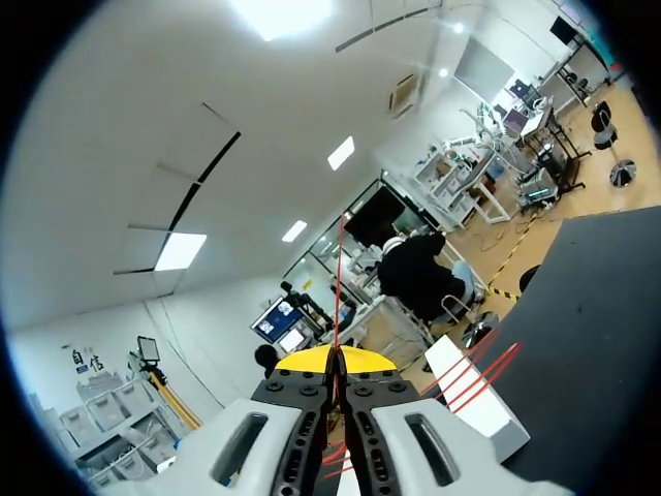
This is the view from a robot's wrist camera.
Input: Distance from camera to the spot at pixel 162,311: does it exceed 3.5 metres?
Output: no
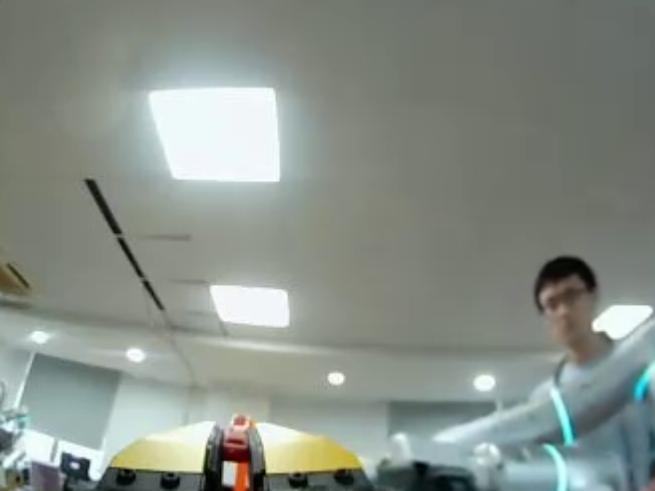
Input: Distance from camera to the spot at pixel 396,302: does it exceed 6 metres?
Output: no
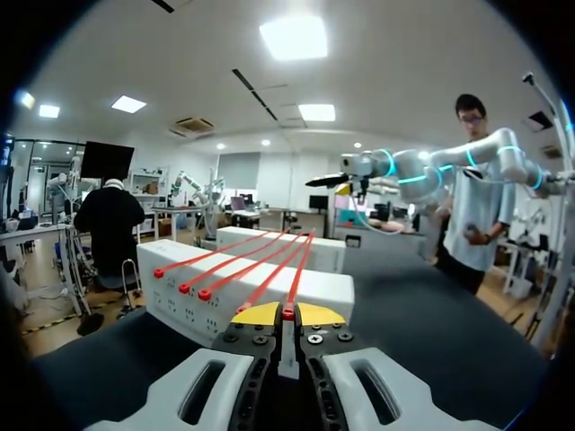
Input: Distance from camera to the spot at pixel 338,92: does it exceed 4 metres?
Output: no
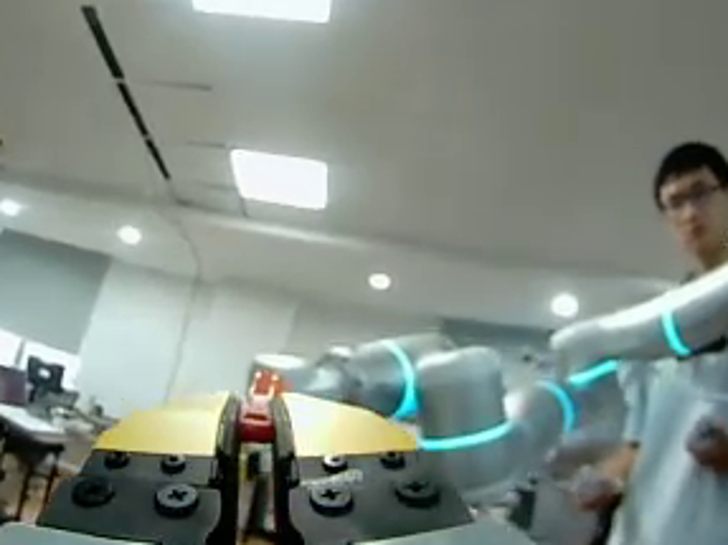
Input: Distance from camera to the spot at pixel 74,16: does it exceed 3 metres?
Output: no
